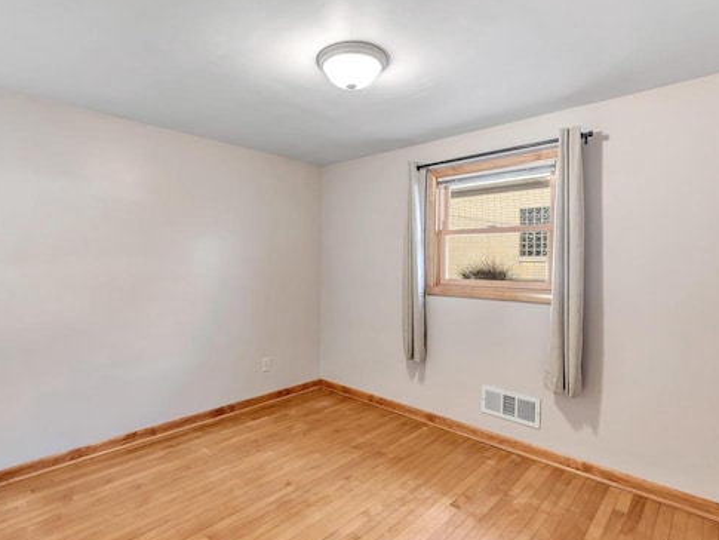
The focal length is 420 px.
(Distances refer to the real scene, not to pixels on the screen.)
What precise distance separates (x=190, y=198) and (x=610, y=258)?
300cm

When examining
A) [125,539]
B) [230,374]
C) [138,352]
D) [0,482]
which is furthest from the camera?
[230,374]

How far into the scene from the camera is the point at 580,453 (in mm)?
2782

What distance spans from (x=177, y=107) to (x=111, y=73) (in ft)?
1.68

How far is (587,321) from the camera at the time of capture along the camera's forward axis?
8.97ft

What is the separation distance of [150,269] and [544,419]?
2.99 m

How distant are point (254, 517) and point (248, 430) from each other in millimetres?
1102

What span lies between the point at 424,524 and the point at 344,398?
194 cm

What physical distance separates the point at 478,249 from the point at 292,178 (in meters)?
1.89

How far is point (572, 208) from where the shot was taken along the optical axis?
263 centimetres

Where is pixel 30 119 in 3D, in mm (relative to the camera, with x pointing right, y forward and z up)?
(-2008, 2508, 917)

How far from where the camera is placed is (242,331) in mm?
3722

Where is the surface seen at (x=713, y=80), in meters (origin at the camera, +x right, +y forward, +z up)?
(1.89, 2.30, 1.01)

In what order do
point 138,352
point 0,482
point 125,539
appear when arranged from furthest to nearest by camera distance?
point 138,352 → point 0,482 → point 125,539

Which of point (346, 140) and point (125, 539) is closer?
point (125, 539)

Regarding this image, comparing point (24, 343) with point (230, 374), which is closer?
point (24, 343)

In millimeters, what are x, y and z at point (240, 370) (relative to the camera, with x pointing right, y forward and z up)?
(-1051, 3723, -881)

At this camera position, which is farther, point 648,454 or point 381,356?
point 381,356

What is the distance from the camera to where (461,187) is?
3.48 meters

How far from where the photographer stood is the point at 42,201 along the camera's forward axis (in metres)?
2.57

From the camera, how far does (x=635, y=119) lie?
2541 mm

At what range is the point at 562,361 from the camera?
272cm

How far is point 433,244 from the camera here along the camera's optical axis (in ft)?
11.7
